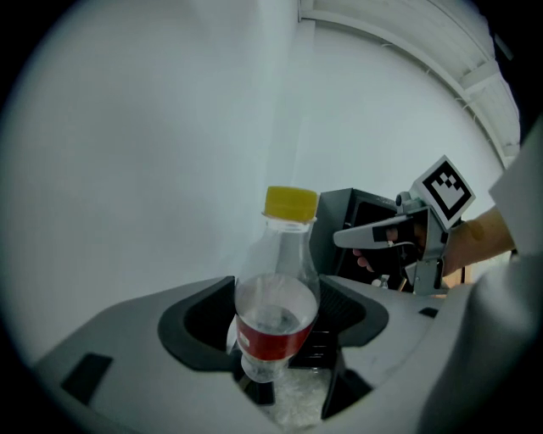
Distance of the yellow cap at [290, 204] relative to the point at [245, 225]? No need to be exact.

It's about 50 centimeters.

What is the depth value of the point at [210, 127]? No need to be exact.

21 centimeters, roughly.

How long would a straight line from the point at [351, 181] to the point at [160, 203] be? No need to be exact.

82 centimeters

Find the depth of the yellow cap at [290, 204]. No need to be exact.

That's 6 centimeters.

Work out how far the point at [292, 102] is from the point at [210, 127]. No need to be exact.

Roughly 64 centimeters.

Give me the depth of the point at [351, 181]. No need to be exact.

It's roughly 66 centimeters from the lens.

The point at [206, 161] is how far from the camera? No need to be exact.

The camera is 23 centimeters from the point at [206, 161].

